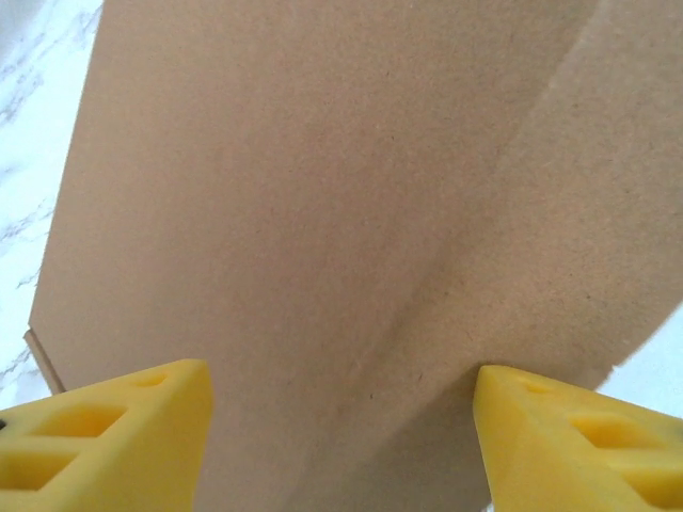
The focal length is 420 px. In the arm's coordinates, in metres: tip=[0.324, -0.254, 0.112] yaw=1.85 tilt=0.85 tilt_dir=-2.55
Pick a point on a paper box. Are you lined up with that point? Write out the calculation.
Paper box: at (320, 192)
Spot straight below the gripper: (353, 383)
Error right in the image: about -0.005 m
Error up in the image: about 0.045 m
Image right, in the arm's axes = (cos(yaw), sin(yaw)) = (cos(1.85), sin(1.85)) = (-0.276, 0.961)
Image up, in the arm's axes = (-sin(yaw), cos(yaw)) = (-0.961, -0.276)
Move = error right * image right + error up * image up = -0.005 * (-0.276, 0.961) + 0.045 * (-0.961, -0.276) = (-0.042, -0.017) m
Goal = tip + move = (0.324, -0.254) + (-0.042, -0.017) = (0.282, -0.271) m
Length of the move = sqrt((-0.042)^2 + (-0.017)^2) = 0.045 m
Lined up (within 0.02 m)? 0.045 >= 0.02, so no
